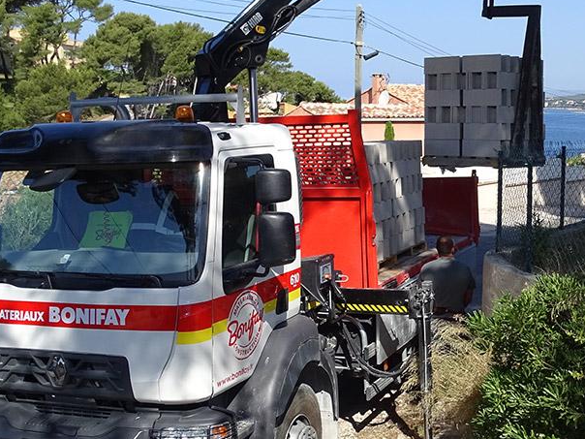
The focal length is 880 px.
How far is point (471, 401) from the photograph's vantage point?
6.44m

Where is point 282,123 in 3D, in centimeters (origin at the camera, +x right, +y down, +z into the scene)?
(-8, -76, 704)

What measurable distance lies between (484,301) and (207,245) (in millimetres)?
4394

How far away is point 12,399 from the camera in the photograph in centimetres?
505

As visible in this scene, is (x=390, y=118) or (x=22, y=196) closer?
(x=22, y=196)

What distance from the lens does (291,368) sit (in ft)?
17.4

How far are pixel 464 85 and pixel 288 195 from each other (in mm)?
6262

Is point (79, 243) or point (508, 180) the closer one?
point (79, 243)

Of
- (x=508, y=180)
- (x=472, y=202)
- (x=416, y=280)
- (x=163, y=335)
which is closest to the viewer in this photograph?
(x=163, y=335)

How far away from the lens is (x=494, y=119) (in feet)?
34.3

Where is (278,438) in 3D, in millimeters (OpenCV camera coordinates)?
(-80, 1292, 5191)

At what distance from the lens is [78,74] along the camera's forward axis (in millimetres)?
47394

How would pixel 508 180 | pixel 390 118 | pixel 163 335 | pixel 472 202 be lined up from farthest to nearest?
pixel 390 118 → pixel 508 180 → pixel 472 202 → pixel 163 335

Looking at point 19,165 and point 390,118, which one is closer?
point 19,165

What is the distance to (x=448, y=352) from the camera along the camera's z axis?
7453mm

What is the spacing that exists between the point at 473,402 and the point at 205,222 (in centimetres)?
276

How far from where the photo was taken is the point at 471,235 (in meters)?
9.90

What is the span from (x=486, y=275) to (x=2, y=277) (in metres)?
4.82

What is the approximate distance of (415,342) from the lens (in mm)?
7951

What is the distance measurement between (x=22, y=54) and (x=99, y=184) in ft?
171

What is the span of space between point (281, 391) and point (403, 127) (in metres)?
49.9

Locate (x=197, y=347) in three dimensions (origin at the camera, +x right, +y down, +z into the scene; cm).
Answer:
(-49, 66, 461)

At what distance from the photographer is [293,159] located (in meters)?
5.93
